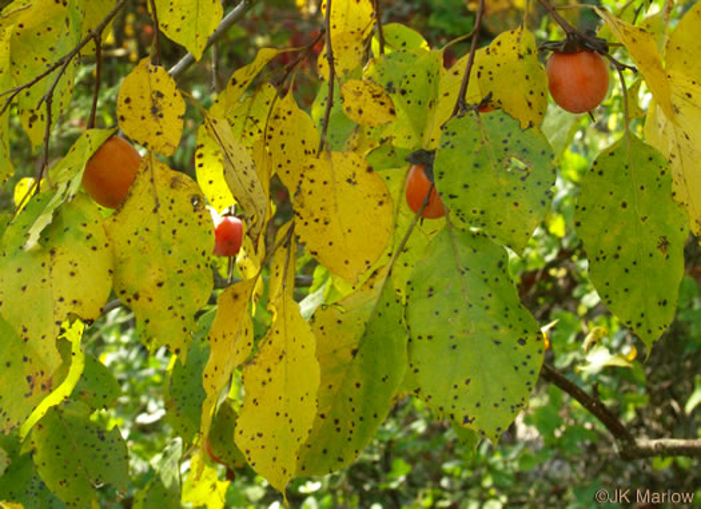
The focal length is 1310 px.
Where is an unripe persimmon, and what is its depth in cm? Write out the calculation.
Position in the image: (111, 173)
Endpoints: (99, 203), (124, 139)
Size in the image = √((124 − 99)² + (203 − 139)²) = 69 px
Actual size ≈ 3.2 cm
Depth = focal length × actual size / size in the image = 1310 × 3.2 / 69 = 60.8 cm
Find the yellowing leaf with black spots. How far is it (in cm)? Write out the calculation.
Position in the image: (470, 334)
Endpoints: (449, 227), (492, 438)
Size in the image = √((492 − 449)² + (438 − 227)²) = 215 px
Actual size ≈ 9.0 cm
Depth = focal length × actual size / size in the image = 1310 × 9.0 / 215 = 54.8 cm
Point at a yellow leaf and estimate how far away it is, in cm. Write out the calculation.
Position in the image: (163, 254)
Endpoints: (150, 152), (171, 350)
Size in the image = √((171 − 150)² + (350 − 152)²) = 199 px
Actual size ≈ 8.4 cm
Depth = focal length × actual size / size in the image = 1310 × 8.4 / 199 = 55.3 cm
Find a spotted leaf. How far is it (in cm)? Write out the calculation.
Position in the image: (634, 237)
Endpoints: (621, 140), (648, 346)
Size in the image = √((648 − 621)² + (346 − 140)²) = 208 px
Actual size ≈ 9.4 cm
Depth = focal length × actual size / size in the image = 1310 × 9.4 / 208 = 59.2 cm
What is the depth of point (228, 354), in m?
0.570
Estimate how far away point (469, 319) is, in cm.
54.9
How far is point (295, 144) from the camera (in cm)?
62.3
